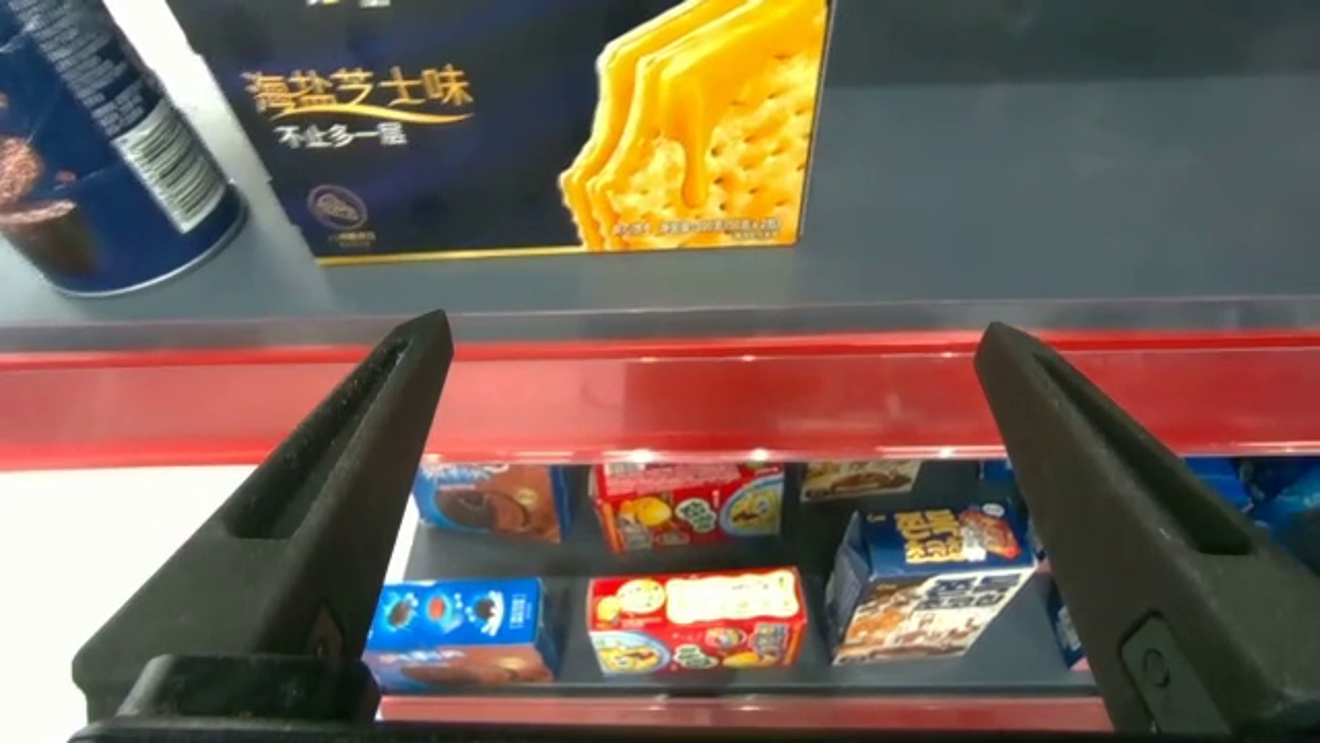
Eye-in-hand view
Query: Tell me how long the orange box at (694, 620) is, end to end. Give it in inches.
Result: About 5.7 inches.
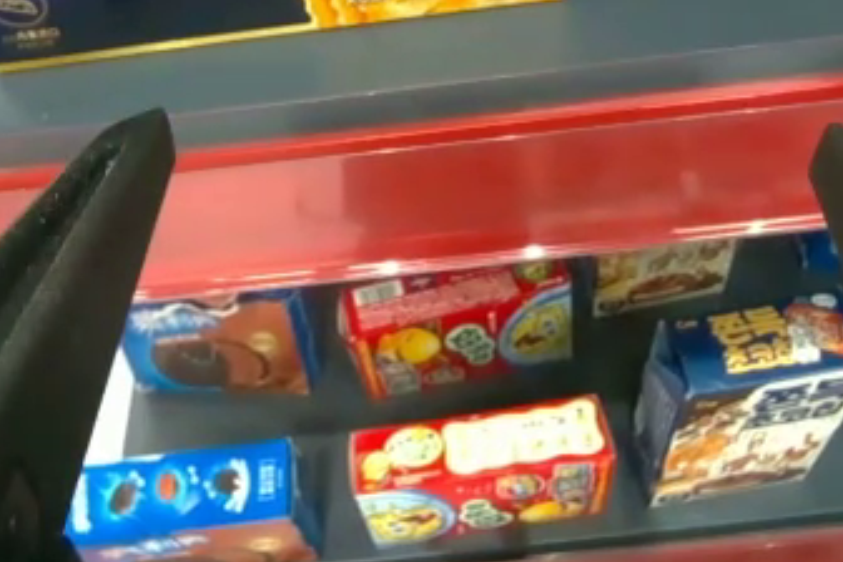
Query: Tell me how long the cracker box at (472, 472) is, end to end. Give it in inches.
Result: About 5.7 inches.
